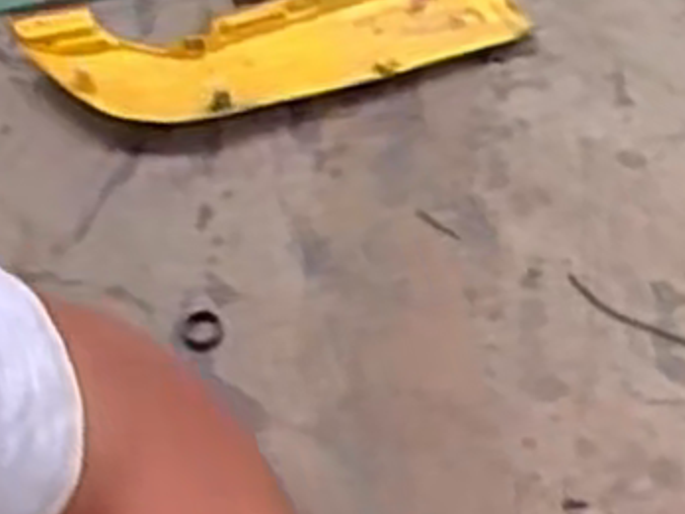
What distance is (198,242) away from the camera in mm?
1101

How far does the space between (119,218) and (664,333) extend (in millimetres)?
401

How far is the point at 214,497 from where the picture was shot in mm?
418

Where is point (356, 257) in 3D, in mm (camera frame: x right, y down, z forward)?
(10, 1, 1093)

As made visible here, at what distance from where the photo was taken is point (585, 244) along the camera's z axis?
1097 mm

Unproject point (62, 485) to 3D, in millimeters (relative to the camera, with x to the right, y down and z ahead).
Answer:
(-73, 59, 402)

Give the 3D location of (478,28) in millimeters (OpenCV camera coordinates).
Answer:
(107, -179, 1183)

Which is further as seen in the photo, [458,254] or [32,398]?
[458,254]

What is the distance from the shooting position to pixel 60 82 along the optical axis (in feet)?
3.710

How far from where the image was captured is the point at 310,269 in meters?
1.084

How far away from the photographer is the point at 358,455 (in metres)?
1.015

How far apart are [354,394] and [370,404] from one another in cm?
1.3

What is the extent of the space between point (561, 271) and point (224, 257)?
242 mm

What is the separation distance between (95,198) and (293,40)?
7.59 inches

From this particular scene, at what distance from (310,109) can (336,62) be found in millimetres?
48

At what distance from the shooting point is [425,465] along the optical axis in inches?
39.86

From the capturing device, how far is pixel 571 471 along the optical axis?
39.76 inches

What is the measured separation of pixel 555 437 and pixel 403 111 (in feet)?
0.931

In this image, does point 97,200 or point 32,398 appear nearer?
point 32,398

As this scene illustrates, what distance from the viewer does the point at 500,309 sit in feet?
3.513
